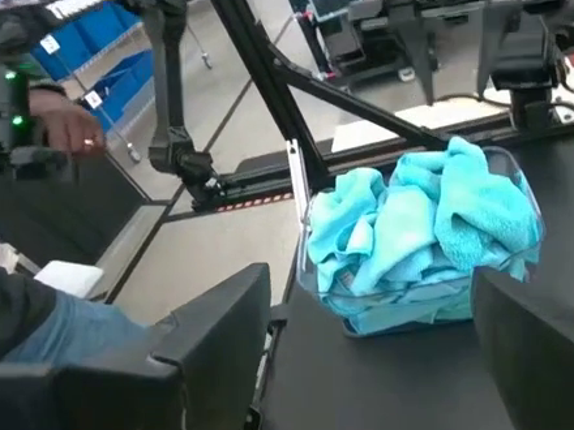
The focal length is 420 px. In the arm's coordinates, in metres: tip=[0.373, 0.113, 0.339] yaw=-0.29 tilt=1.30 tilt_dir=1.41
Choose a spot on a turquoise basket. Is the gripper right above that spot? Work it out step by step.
Turquoise basket: pixel (423, 231)
Going straight down, the gripper lands: below the image
Gap right in the image ≈ -0.007 m
Gap up in the image ≈ 0.227 m
Image right, in the arm's axes = (cos(yaw), sin(yaw)) = (cos(-0.29), sin(-0.29)) = (0.958, -0.286)
Image up, in the arm's axes = (-sin(yaw), cos(yaw)) = (0.286, 0.958)
Move = gap right * image right + gap up * image up = -0.007 * (0.958, -0.286) + 0.227 * (0.286, 0.958) = (0.058, 0.219) m
New position = tip + move = (0.373, 0.113) + (0.058, 0.219) = (0.431, 0.332) m
Distance to move = sqrt(0.058^2 + 0.219^2) = 0.227 m
Lined up (within 0.02 m)? 0.227 >= 0.02, so no
